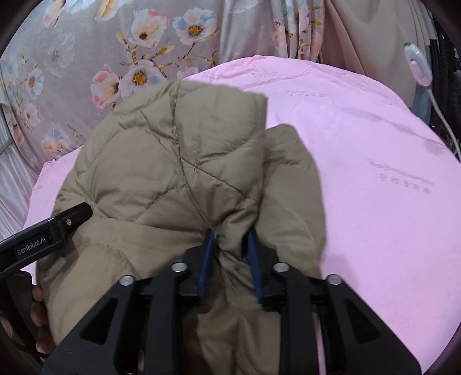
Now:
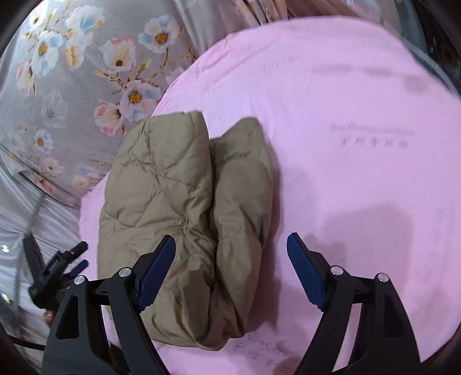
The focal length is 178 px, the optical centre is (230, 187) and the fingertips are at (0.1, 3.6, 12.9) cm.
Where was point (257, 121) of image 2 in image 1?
[297, 134]
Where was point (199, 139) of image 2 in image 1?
[261, 133]
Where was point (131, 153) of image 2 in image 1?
[140, 114]
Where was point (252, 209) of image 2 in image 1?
[316, 229]
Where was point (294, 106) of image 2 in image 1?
[329, 134]
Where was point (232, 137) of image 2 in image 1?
[273, 140]
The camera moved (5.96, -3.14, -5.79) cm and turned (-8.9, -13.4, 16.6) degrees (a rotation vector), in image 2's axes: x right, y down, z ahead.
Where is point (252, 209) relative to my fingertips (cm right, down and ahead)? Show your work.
Match in image 1: (316, 229)
Lens distortion: significant, but it mostly cancels in the depth
Without the rotation = (316, 229) rotated by (8.9, 13.4, -16.6) degrees = (379, 169)
Parallax in x = 379 − 252 = 127 px
Pixels from centre = 379 − 230 = 149 px
Depth = (focal length × move right − pixels from centre × move ahead) ÷ parallax = (178 × 5.96 − 149 × (-5.79)) ÷ 127 = (1060.88 − (-862.71)) ÷ 127 = 1923.59 ÷ 127 = 15.1 cm
Right of the camera = (x − centre x) × depth ÷ focal length = (252 − 230) × 15.1 ÷ 178 = 1.9 cm
Down from the camera = (y − centre y) × depth ÷ focal length = (209 − 187) × 15.1 ÷ 178 = 1.9 cm
Offset = (right, down, depth) − fingertips = (1.9, 1.9, 15.1) − (0.1, 3.6, 12.9) = (1.8, -1.7, 2.2) cm
Would closing now pinch that exact spot? no
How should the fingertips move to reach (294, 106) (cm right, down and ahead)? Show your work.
Match in image 1: (329, 134)
Lens distortion: too large to triangulate
Depth ≈ 21.7 cm
Right of the camera ≈ 8.9 cm
Down from the camera ≈ -11.1 cm
Offset = (right, down, depth) − fingertips = (8.9, -11.1, 21.7) − (0.1, 3.6, 12.9) = (8.8, -14.7, 8.8) cm
Would closing now pinch that exact spot? no
